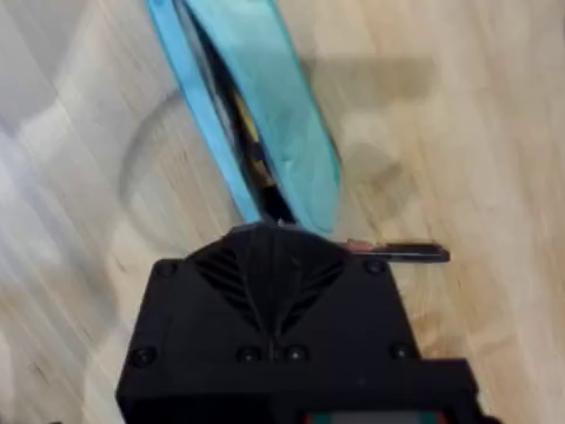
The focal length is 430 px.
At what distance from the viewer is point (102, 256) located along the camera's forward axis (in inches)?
14.51

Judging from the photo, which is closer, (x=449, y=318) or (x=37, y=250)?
(x=37, y=250)

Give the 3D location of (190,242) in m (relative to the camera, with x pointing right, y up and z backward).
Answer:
(-0.080, -0.026, -0.369)

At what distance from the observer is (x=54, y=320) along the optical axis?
385mm

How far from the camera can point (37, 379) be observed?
1.326ft

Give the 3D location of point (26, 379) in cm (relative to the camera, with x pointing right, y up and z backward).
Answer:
(-24.4, -16.0, -40.4)

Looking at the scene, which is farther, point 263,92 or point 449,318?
point 449,318

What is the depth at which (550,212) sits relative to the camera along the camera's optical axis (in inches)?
15.01

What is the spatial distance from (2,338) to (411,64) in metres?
0.428

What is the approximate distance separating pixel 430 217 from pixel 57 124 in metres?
0.316

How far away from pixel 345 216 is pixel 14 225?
0.918 ft

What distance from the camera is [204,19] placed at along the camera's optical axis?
221 mm

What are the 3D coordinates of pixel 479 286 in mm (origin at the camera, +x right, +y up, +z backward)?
(179, -68, -399)

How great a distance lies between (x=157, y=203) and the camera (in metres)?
0.357

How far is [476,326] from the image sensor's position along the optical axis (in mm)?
412

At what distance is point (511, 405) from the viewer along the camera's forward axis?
444mm

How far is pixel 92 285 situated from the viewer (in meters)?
0.376

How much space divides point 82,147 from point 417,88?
27.0 cm

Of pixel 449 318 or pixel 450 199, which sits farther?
pixel 449 318

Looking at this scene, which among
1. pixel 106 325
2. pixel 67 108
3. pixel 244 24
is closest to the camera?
pixel 244 24

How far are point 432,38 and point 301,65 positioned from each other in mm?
102

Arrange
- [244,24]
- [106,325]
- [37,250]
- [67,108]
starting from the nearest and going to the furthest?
[244,24] < [67,108] < [37,250] < [106,325]

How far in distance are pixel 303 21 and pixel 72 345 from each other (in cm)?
34.8
